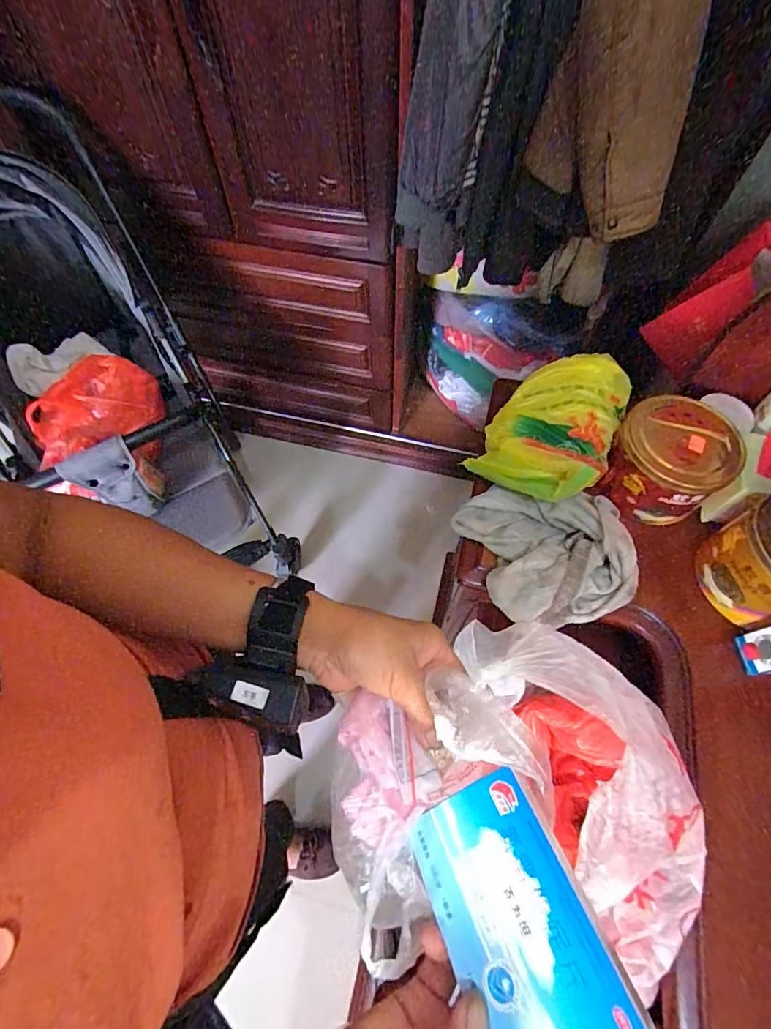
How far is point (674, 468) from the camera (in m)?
0.549
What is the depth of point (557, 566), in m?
0.526
